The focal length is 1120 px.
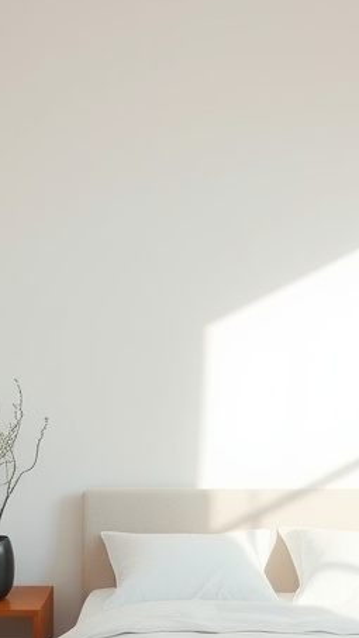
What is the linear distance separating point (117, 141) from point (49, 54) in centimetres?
46

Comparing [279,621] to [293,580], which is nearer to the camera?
[279,621]

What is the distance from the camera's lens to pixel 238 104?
474cm

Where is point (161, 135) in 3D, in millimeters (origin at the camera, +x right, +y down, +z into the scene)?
(-75, -767, 4749)

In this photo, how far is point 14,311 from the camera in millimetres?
4758

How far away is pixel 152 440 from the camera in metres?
4.71

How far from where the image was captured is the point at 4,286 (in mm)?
4762

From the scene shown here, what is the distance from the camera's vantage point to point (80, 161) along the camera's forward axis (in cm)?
476

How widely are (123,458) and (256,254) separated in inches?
40.6

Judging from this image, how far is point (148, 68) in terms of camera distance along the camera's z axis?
4759 millimetres

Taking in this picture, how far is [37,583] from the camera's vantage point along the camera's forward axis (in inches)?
187

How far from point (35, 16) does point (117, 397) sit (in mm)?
1632

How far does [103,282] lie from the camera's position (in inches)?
187

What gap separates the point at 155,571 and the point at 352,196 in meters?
1.76

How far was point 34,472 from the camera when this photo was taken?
4746 millimetres

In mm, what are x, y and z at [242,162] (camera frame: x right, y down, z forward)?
(268, -657, 4730)

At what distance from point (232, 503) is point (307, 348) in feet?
2.37

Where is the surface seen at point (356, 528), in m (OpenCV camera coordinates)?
(0.74, 0.87, 4.57)

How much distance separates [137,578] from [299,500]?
804 mm

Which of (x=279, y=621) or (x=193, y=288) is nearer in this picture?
(x=279, y=621)

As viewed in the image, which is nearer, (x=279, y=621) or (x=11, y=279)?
(x=279, y=621)
